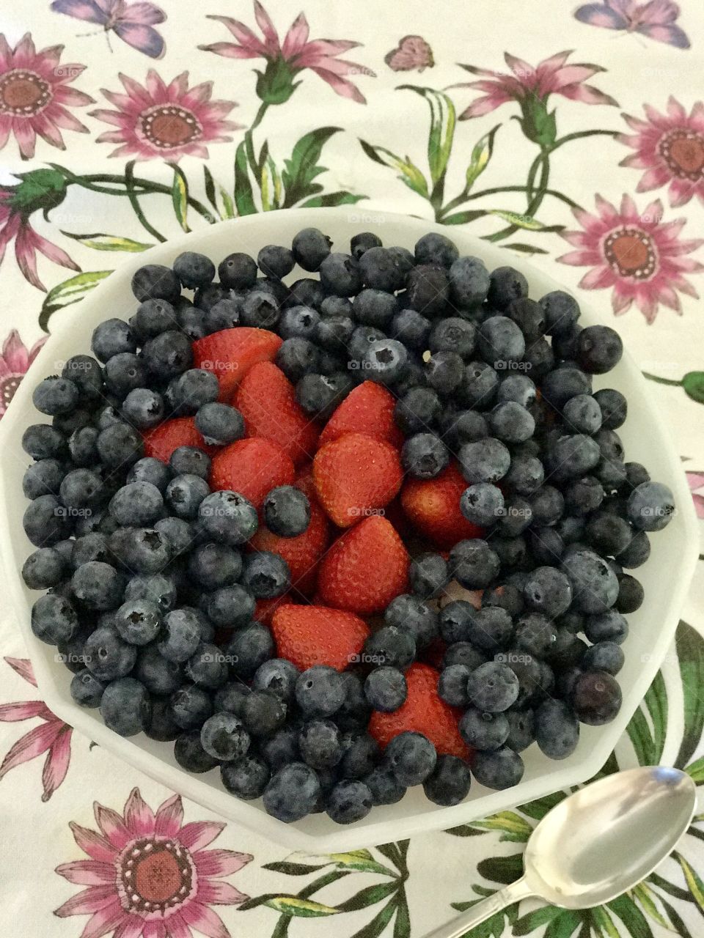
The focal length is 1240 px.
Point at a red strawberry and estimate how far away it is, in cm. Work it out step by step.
Pixel: (275, 411)
Edge pixels: (247, 372), (309, 458)
Apparent size = √((309 − 247)² + (458 − 372)²) = 106 px
Actual size ≈ 3.2 cm
Distance = focal length × actual size / apparent size = 1240 × 3.2 / 106 = 37.4 cm
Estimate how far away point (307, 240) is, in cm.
40.1
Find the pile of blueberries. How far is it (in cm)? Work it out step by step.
Pixel: (201, 585)
Edge pixels: (32, 538), (670, 505)
Apparent size = √((670 − 32)² + (538 − 505)²) = 639 px
Actual size ≈ 18.6 cm
Distance = focal length × actual size / apparent size = 1240 × 18.6 / 639 = 36.1 cm
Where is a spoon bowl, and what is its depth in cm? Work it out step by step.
Pixel: (609, 836)
Edge pixels: (532, 888), (690, 780)
Apparent size = √((690 − 532)² + (888 − 780)²) = 191 px
Actual size ≈ 5.8 cm
Distance = focal length × actual size / apparent size = 1240 × 5.8 / 191 = 37.7 cm
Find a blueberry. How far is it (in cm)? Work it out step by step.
Pixel: (590, 582)
Edge pixels: (576, 552), (606, 610)
Apparent size = √((606 − 576)² + (610 − 552)²) = 65 px
Actual size ≈ 1.9 cm
Distance = focal length × actual size / apparent size = 1240 × 1.9 / 65 = 36.2 cm
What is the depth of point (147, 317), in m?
0.38
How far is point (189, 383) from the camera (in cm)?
37.0
